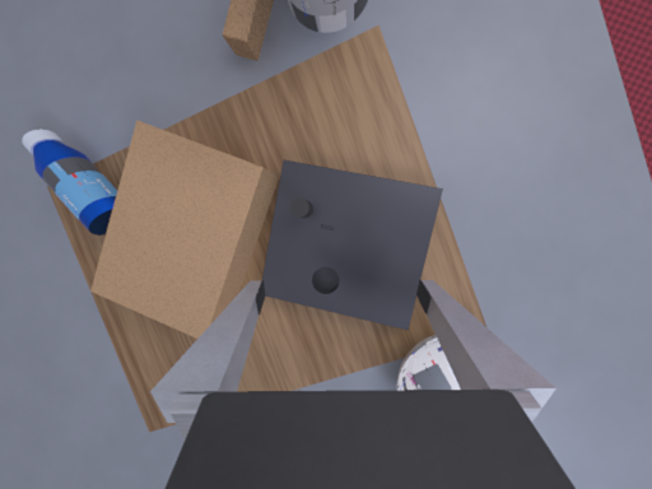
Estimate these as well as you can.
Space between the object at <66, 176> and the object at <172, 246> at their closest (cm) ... 1.1 centimetres
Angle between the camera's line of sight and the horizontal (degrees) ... 82 degrees
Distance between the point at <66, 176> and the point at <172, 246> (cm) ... 13.4 centimetres
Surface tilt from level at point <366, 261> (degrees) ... 0 degrees
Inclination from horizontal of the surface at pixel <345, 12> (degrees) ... 87 degrees
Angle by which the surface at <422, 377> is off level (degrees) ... 1 degree
